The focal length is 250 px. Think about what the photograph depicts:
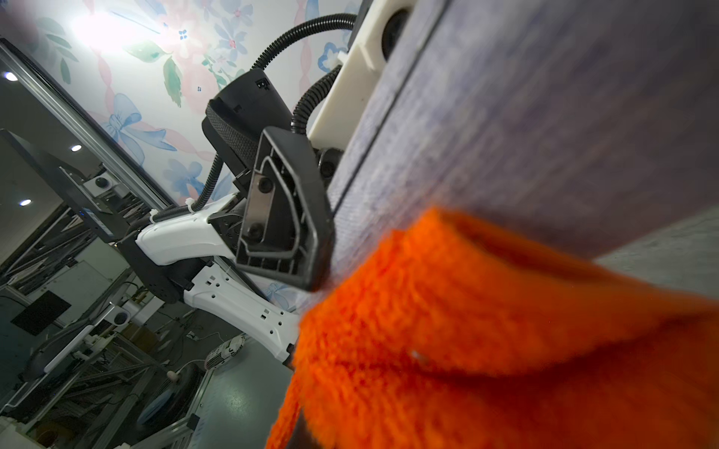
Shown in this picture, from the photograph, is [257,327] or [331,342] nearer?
[331,342]

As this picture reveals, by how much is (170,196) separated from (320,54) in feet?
1.643

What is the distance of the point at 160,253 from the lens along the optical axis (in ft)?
1.105

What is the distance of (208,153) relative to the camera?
1.993 ft

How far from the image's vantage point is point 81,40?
0.517 m

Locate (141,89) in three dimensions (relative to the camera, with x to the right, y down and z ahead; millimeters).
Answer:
(-443, -277, 552)

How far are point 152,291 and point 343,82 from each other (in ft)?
1.362

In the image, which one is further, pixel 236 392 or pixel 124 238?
pixel 236 392

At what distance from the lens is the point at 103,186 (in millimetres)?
594

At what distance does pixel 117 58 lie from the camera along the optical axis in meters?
0.528

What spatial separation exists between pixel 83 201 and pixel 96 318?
230 mm

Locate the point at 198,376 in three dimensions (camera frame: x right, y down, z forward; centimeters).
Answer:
(-68.5, 67.1, 119.0)

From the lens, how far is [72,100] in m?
0.563

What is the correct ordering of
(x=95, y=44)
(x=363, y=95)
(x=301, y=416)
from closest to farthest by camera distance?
(x=301, y=416) → (x=363, y=95) → (x=95, y=44)

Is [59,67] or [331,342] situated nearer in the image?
[331,342]

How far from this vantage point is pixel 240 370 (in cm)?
73.0

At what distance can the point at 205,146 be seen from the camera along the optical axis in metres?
0.602

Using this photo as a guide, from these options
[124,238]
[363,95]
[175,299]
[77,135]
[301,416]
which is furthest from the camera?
[77,135]

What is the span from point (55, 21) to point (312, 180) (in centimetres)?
79.8

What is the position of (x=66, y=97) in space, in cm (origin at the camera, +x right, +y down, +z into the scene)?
(-61.5, -26.5, 55.7)

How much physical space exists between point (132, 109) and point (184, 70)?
159 millimetres

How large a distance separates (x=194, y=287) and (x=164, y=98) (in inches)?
16.72

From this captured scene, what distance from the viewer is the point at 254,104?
0.192 m
